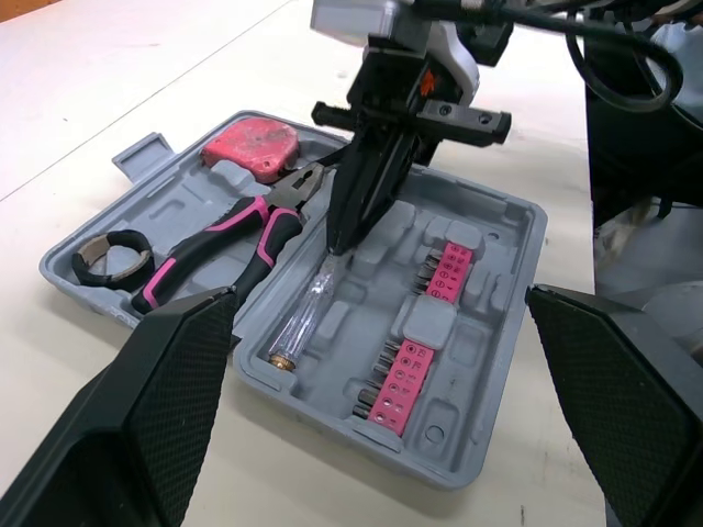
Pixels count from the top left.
**Question:** Please report the distance between the lens and the point at x=260, y=261.
**Answer:** 9.7 inches

**Question:** Estimate the distance between the camera and the point at x=447, y=234.
**Answer:** 10.4 inches

**Question:** What is the distance between the point at x=402, y=167 and the point at x=260, y=261, measured point to point?
**Answer:** 3.7 inches

**Question:** Is the point at x=208, y=433 further back in the scene than the point at x=377, y=171?
**Answer:** no

